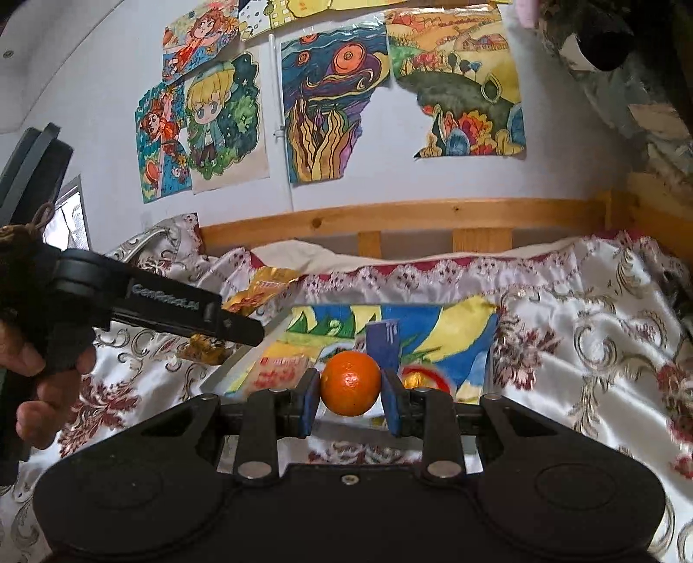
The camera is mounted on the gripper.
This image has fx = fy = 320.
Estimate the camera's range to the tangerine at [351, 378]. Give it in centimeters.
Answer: 13.3 centimeters.
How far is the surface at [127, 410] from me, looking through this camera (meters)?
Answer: 0.327 meters.
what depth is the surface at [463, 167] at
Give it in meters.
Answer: 0.597 meters.
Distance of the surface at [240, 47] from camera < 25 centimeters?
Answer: No.
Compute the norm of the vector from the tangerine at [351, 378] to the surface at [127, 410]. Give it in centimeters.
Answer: 36.5 centimeters.
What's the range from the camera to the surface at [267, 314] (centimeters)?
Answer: 63.2 centimeters.
